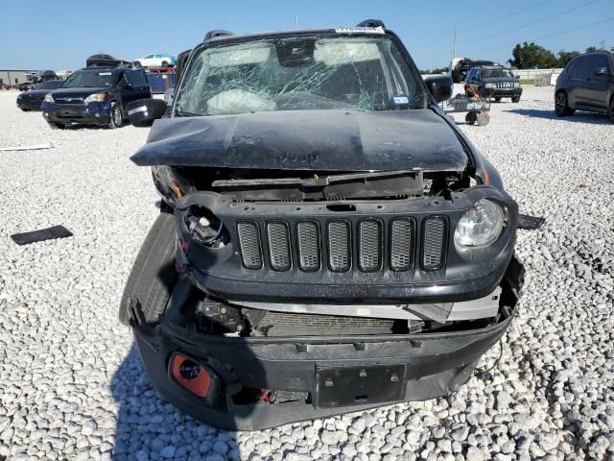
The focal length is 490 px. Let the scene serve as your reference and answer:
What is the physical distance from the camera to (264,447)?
2.36 meters

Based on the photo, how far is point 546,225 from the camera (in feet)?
17.7

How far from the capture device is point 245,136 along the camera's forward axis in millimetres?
2424

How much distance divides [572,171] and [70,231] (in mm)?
7578

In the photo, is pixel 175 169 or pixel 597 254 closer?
pixel 175 169

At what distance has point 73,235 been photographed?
538 centimetres

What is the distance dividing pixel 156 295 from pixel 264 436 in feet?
3.13

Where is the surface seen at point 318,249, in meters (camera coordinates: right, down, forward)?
(0.05, 0.08, 2.04)

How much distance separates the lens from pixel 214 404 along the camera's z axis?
89.0 inches

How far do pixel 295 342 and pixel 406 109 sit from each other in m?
1.92

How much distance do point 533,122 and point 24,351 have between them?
1483 centimetres

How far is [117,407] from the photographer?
104 inches

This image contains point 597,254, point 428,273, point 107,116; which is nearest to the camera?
point 428,273

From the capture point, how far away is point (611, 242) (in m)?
4.81

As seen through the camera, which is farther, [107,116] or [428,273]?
[107,116]

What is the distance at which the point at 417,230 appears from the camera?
1.99m

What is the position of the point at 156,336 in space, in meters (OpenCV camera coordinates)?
(-0.69, 0.49, 2.25)

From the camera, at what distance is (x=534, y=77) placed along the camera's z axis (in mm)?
41719

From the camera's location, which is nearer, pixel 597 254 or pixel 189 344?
pixel 189 344

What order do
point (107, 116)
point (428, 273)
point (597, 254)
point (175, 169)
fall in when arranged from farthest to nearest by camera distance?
point (107, 116), point (597, 254), point (175, 169), point (428, 273)

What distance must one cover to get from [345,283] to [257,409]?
76cm

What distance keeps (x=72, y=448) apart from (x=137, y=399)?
0.42 m

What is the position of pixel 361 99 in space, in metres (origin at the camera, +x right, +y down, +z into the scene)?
(0.38, -0.92, 3.40)
